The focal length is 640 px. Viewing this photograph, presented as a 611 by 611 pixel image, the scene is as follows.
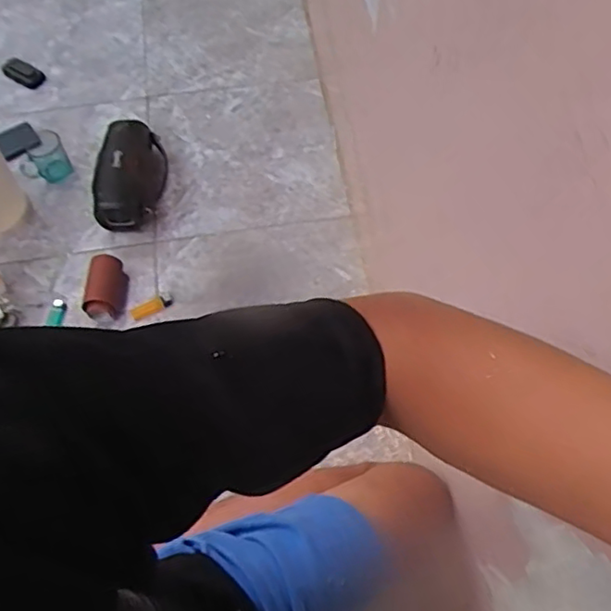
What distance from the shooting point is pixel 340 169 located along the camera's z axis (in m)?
1.37

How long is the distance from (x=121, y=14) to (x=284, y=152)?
0.53 meters

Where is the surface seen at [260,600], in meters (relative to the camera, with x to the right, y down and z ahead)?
(-0.043, 0.281, 0.605)

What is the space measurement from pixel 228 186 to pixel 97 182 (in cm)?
25.3

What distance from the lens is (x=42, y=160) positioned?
1290mm

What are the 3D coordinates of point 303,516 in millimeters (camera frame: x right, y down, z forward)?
(-3, 231, 697)

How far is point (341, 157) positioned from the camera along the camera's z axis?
4.498ft

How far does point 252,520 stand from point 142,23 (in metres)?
1.23

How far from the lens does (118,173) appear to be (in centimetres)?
121.2

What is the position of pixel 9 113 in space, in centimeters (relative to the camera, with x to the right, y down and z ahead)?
(-65.5, -42.5, 140.7)

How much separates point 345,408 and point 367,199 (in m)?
1.02

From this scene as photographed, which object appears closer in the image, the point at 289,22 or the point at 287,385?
the point at 287,385

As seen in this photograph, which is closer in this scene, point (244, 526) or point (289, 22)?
point (244, 526)

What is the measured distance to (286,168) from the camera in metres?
1.34

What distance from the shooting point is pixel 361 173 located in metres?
1.34

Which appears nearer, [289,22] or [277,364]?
[277,364]

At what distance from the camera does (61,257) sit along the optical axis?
1258 millimetres

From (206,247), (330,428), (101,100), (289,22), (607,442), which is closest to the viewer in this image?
(607,442)

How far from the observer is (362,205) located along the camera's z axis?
1274 mm

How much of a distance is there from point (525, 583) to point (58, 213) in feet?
3.55

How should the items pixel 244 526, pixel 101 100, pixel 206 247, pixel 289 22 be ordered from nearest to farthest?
pixel 244 526
pixel 206 247
pixel 101 100
pixel 289 22

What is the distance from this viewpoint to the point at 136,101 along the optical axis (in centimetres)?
141.4

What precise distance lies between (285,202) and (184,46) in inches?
19.28
